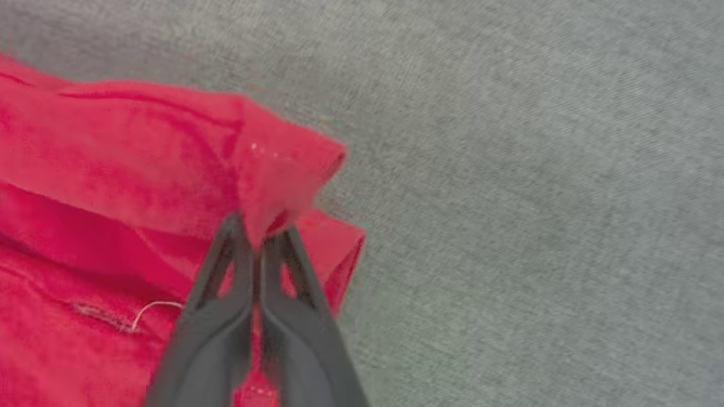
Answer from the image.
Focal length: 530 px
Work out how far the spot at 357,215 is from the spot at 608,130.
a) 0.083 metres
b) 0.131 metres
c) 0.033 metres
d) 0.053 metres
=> a) 0.083 metres
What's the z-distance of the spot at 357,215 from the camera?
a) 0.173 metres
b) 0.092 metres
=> a) 0.173 metres
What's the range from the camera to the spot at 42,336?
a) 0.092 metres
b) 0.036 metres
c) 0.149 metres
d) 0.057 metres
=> c) 0.149 metres
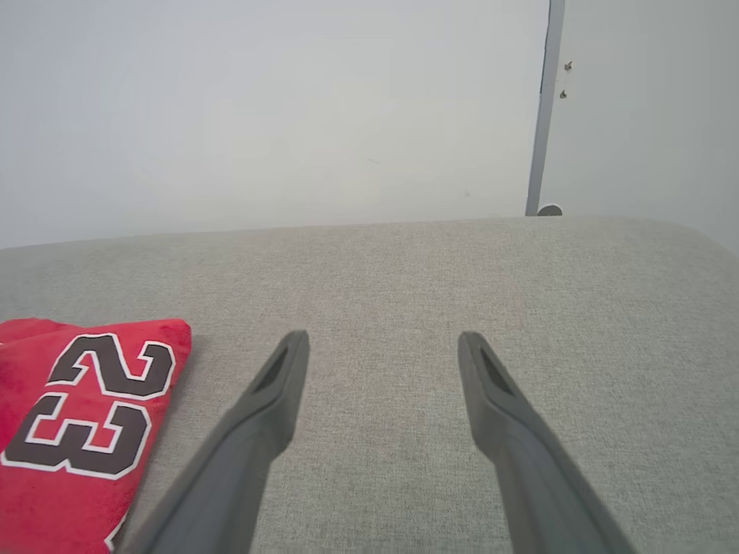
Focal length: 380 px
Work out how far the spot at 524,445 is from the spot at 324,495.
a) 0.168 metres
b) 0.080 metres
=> a) 0.168 metres
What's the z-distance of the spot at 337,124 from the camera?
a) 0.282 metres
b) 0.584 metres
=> b) 0.584 metres
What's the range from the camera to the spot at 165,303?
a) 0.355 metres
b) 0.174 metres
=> a) 0.355 metres
